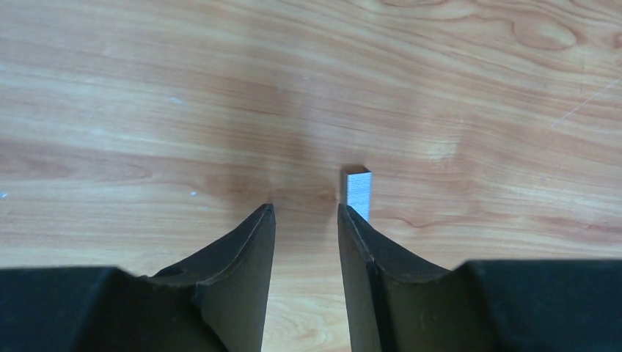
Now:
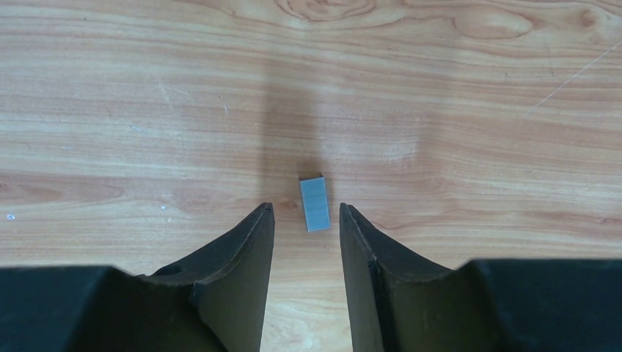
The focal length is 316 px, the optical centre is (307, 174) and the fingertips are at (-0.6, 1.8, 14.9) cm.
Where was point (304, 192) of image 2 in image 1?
[350, 186]
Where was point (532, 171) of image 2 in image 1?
[545, 179]
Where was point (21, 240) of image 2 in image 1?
[12, 223]
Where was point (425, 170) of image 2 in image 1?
[459, 171]
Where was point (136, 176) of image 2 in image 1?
[167, 156]
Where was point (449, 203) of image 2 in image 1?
[473, 204]
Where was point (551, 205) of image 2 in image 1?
[553, 211]
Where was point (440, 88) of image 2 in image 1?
[488, 92]
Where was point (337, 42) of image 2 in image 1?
[405, 31]
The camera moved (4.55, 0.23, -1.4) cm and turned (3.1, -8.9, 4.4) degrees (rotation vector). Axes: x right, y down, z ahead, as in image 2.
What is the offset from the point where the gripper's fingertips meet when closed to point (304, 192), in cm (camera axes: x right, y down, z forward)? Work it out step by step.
Match in image 1: (350, 186)
Lens distortion: small
With the camera's turn undone = (350, 186) rotated by (-3.1, 8.9, -4.4) degrees = (403, 199)
Parallax in x = 403 - 304 = 99 px
Pixels from centre = 403 - 307 = 96 px
Depth = (focal length · move right - pixels from centre · move ahead) / parallax = (316 · 4.55 - 96 · (-1.4)) / 99 = (1437.8 - (-134.4)) / 99 = 1572.2 / 99 = 15.9 cm
Right of the camera = (x - centre x) · depth / focal length = (304 - 307) · 15.9 / 316 = -0.2 cm
Down from the camera = (y - centre y) · depth / focal length = (192 - 174) · 15.9 / 316 = 0.9 cm
Offset = (right, down, depth) - fingertips = (-0.2, 0.9, 15.9) - (-0.6, 1.8, 14.9) = (0.4, -0.9, 1.0) cm
Between the fingers? maybe
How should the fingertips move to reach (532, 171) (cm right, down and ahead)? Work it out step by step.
Match in image 1: (545, 179)
Lens distortion: small
With the camera's turn undone = (545, 179) rotated by (-3.1, 8.9, -4.4) degrees = (633, 175)
Parallax in x = 633 - 532 = 101 px
Pixels from centre = 633 - 307 = 326 px
Depth = (focal length · move right - pixels from centre · move ahead) / parallax = (316 · 4.55 - 326 · (-1.4)) / 101 = (1437.8 - (-456.4)) / 101 = 1894.2 / 101 = 18.8 cm
Right of the camera ≈ 13.6 cm
Down from the camera ≈ -0.2 cm
Offset = (right, down, depth) - fingertips = (13.6, -0.2, 18.8) - (-0.6, 1.8, 14.9) = (14.2, -2.0, 3.9) cm
Between the fingers? no
